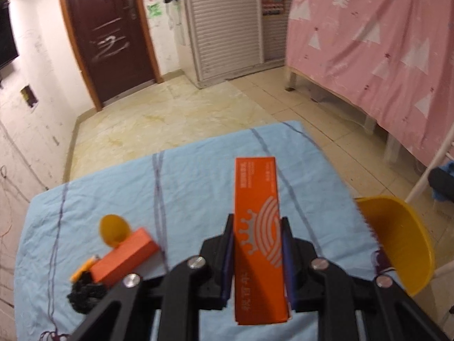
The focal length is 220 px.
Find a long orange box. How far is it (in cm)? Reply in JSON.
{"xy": [258, 232], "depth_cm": 10.2}
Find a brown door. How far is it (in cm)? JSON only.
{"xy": [110, 23], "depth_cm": 144.1}
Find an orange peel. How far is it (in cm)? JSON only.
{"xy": [113, 228], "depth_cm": 20.7}
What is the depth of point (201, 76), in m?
1.956
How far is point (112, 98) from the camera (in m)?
2.035
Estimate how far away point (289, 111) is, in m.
1.703
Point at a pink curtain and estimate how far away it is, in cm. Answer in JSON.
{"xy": [411, 40], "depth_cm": 82.4}
